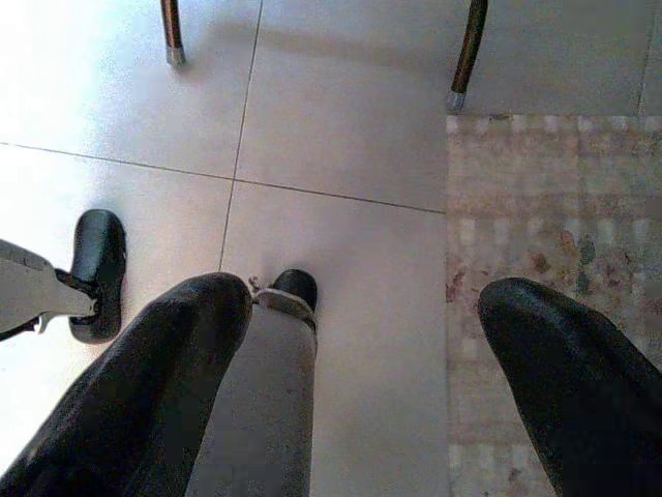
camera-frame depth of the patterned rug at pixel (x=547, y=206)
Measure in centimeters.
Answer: 62.1 cm
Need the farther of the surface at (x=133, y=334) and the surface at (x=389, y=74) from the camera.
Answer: The surface at (x=389, y=74)
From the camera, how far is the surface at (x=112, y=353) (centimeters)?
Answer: 6.6 cm
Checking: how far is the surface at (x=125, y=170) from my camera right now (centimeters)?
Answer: 60.6 cm
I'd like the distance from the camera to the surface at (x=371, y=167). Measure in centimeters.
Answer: 61.4 cm
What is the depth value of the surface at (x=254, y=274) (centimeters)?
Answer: 62.0 cm
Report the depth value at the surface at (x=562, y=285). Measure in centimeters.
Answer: 63.2 cm
